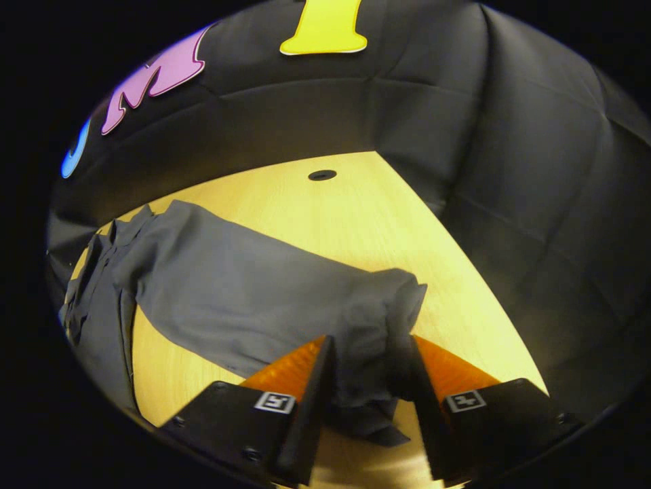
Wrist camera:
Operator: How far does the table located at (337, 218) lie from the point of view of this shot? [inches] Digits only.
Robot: 10.4
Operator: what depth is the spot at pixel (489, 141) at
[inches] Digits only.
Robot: 11.9
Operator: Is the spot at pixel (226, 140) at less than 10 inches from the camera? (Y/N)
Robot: N
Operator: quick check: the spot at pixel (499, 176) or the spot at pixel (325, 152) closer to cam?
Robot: spot at pixel (499, 176)
